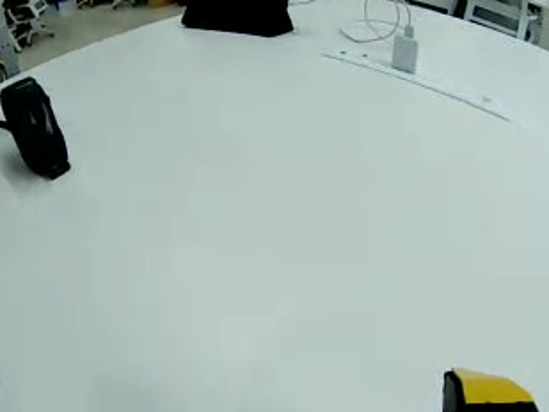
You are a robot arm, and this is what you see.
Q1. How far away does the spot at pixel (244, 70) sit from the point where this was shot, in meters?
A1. 0.506

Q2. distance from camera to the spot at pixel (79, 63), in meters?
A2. 0.583

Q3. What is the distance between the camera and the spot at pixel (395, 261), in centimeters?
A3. 24.9

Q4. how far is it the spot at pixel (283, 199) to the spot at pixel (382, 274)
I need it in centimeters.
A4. 9.9

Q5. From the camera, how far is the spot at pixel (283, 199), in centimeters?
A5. 29.6

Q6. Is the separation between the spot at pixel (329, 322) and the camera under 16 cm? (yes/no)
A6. no

